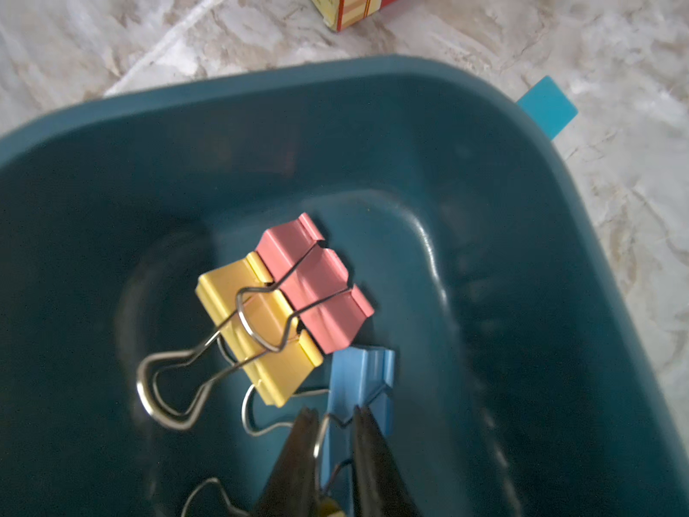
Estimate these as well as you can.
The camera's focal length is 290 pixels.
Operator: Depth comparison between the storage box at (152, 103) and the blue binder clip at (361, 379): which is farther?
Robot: The blue binder clip
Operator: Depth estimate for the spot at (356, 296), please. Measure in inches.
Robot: Approx. 4.8 inches
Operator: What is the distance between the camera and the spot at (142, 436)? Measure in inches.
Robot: Approx. 4.1 inches
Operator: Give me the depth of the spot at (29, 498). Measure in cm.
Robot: Approx. 6.7 centimetres
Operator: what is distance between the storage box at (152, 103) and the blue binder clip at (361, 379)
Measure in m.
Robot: Approx. 0.102 metres
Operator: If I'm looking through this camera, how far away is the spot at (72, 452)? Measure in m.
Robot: Approx. 0.081 metres
